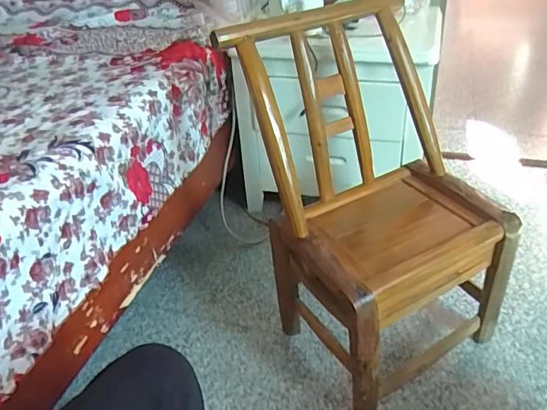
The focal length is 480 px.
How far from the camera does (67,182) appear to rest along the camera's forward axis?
0.73 m

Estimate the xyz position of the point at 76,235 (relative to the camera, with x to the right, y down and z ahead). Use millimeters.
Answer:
(-317, 48, 770)

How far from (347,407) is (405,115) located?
2.126 ft

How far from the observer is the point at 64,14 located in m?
1.38

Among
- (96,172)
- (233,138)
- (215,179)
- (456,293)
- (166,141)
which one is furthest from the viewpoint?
(233,138)

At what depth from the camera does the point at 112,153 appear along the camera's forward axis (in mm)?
816

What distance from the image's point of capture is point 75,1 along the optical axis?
4.650ft

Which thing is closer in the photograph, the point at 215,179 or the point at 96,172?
the point at 96,172

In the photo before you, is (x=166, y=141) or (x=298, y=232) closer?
(x=298, y=232)

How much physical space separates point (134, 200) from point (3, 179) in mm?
246

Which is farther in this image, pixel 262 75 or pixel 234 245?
pixel 234 245

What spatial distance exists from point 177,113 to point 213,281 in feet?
1.43

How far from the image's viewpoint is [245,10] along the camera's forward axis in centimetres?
122.2

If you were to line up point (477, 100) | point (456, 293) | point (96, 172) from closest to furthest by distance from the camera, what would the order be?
point (96, 172)
point (456, 293)
point (477, 100)

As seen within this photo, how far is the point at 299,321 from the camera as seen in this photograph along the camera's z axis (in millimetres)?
1050

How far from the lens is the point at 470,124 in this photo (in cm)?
181.5

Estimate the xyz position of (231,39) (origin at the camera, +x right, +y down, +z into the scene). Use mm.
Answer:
(-68, -269, 757)

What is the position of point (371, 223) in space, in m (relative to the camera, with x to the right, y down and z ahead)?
(0.176, 0.033, 0.864)

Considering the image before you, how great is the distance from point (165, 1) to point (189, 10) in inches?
3.48

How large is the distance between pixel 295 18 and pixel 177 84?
31.8cm

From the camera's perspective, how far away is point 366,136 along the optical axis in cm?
93.4

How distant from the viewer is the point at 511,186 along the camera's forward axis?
1451mm

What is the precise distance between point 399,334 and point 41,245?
0.72m
